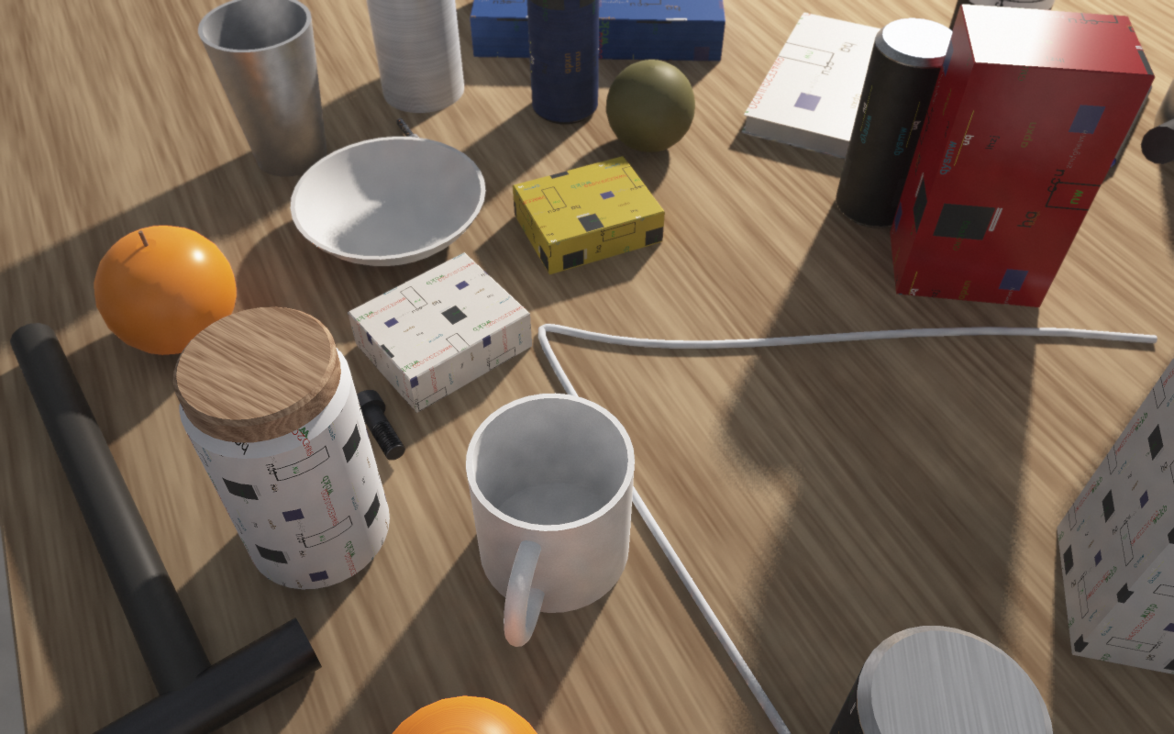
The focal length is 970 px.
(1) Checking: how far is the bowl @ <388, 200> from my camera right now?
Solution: 69.5 centimeters
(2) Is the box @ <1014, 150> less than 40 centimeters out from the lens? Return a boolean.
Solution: false
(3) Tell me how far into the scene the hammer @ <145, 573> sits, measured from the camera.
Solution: 47.4 centimeters
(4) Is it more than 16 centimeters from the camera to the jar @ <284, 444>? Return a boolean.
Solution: true
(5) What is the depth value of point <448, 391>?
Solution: 57.8 centimeters
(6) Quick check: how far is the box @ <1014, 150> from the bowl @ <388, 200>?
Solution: 41.3 centimeters
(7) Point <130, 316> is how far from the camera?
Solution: 55.3 centimeters
